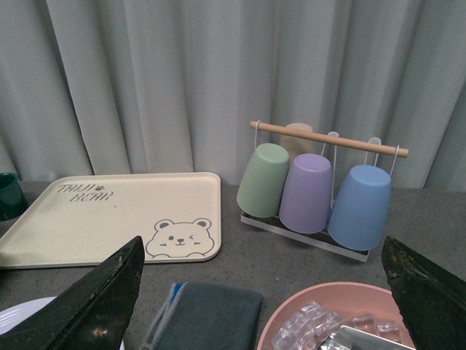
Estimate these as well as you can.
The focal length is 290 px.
**For alignment with the cup rack located at <307, 238>, is a left correction of the hand required? Answer yes or no.**
no

**How far must the fingertips go to be at the pink dish located at <289, 312>? Use cm.**
22.8 centimetres

**find the forward offset of the cup rack located at <307, 238> from the fingertips along the tool axis
Use cm.**
29.7 centimetres

